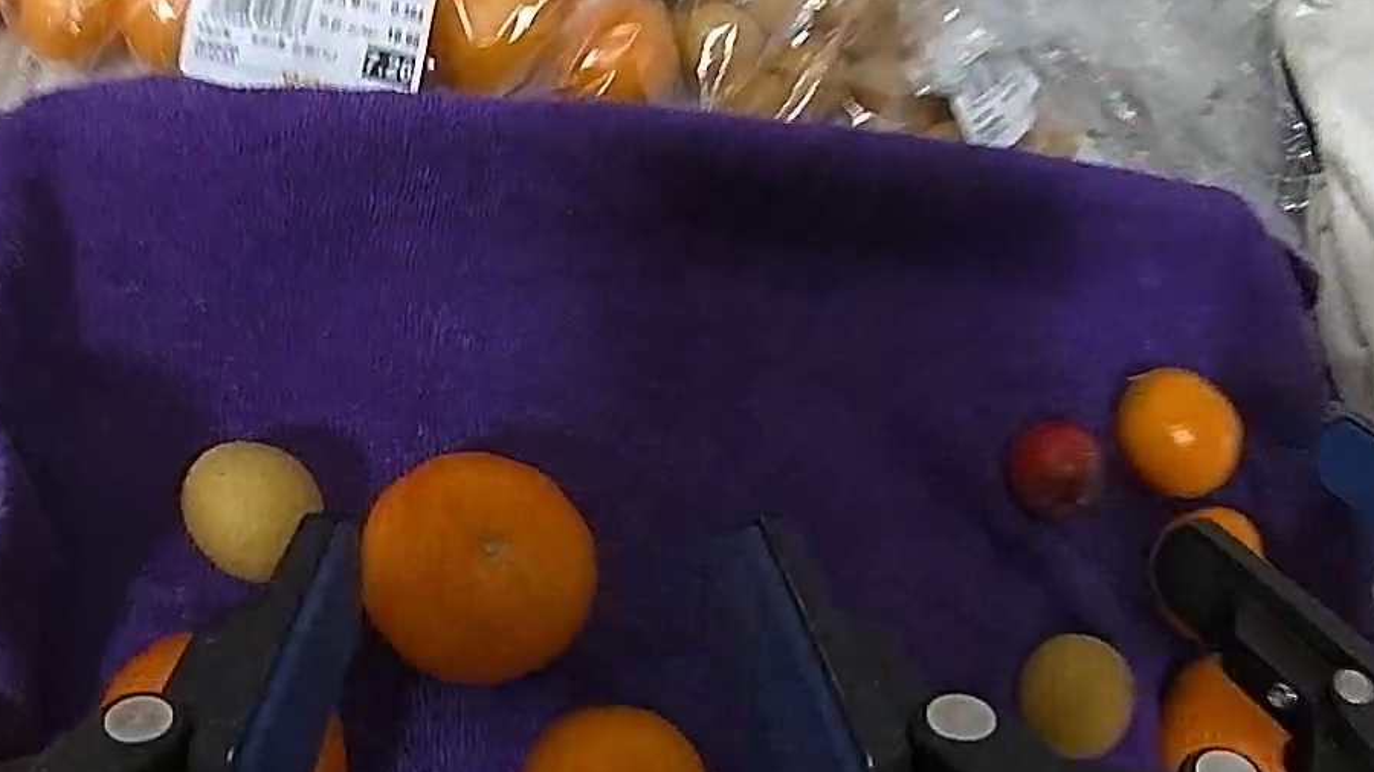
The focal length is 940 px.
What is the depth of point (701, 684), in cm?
15.1
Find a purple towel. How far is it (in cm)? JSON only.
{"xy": [640, 279], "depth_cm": 17.5}
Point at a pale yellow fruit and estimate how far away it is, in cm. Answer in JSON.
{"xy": [246, 505], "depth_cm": 13.5}
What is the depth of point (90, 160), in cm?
14.6
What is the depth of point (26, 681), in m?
0.12
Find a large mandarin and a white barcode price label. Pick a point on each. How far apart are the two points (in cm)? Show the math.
Large mandarin: pixel (481, 566), depth ≈ 12.8 cm
White barcode price label: pixel (316, 23), depth ≈ 18.6 cm
Offset in the image plane ≈ 10.3 cm
Depth offset = 18.6 - 12.8 = 5.8 cm
Straight-line distance = √(offset in the image plane² + depth offset²) = √(10.3² + 5.8²) = 11.8 cm
